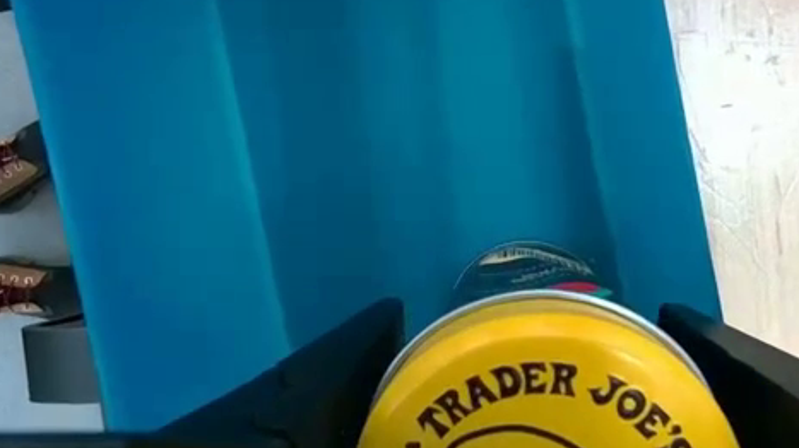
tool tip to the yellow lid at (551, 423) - 47 mm
